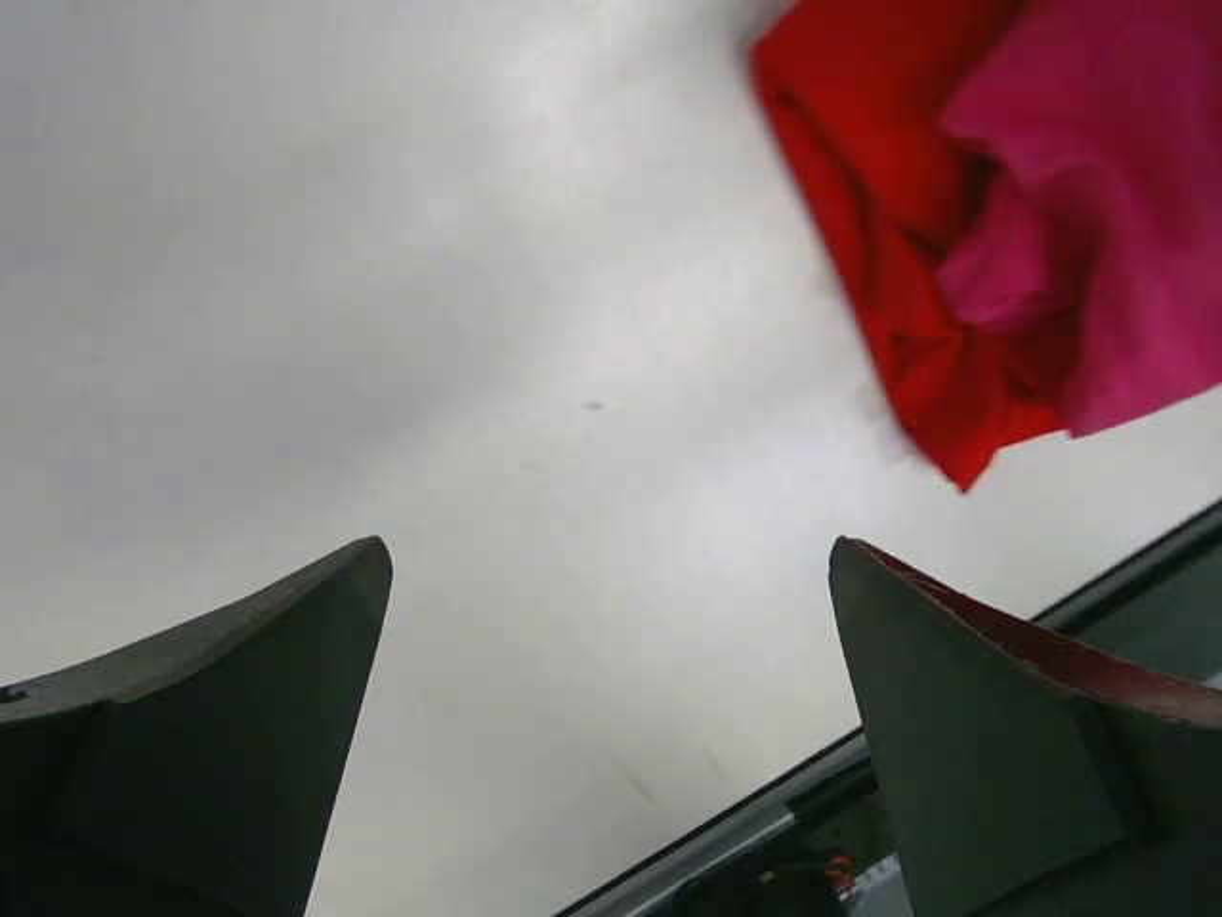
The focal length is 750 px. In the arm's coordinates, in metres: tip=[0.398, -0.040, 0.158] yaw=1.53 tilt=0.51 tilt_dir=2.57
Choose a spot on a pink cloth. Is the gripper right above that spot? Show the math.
Pink cloth: pixel (1093, 104)
Going straight down, the gripper lands at: (510, 357)
Offset right in the picture ≈ 0.184 m
Offset up in the picture ≈ 0.083 m
Picture right, in the arm's axes = (cos(yaw), sin(yaw)) = (cos(1.53), sin(1.53)) = (0.041, 0.999)
Picture up, in the arm's axes = (-sin(yaw), cos(yaw)) = (-0.999, 0.041)
Move = offset right * picture right + offset up * picture up = 0.184 * (0.041, 0.999) + 0.083 * (-0.999, 0.041) = (-0.075, 0.187) m
Target = tip + move = (0.398, -0.040) + (-0.075, 0.187) = (0.323, 0.147) m
Distance to move = sqrt((-0.075)^2 + 0.187^2) = 0.201 m
Lined up (within 0.02 m)? 0.201 >= 0.02, so no
